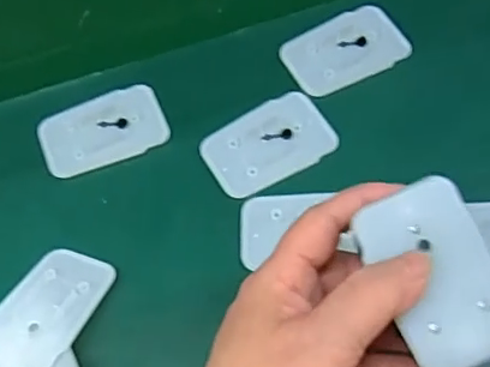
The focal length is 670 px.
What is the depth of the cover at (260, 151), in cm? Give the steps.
Endpoints: (214, 176), (322, 114)
Physical size ~ 6.9 cm
Apparent size = sqrt((322 - 214)**2 + (176 - 114)**2) = 125 px
Distance from the camera = focal length * physical size / apparent size = 670 * 6.9 / 125 = 37.0 cm
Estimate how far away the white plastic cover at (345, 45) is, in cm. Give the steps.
Endpoints: (293, 79), (396, 25)
Physical size ~ 6.9 cm
Apparent size = sqrt((396 - 293)**2 + (79 - 25)**2) = 116 px
Distance from the camera = focal length * physical size / apparent size = 670 * 6.9 / 116 = 39.9 cm
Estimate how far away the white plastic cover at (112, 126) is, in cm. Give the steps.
Endpoints: (42, 153), (162, 109)
Physical size ~ 7.3 cm
Apparent size = sqrt((162 - 42)**2 + (153 - 109)**2) = 128 px
Distance from the camera = focal length * physical size / apparent size = 670 * 7.3 / 128 = 38.2 cm
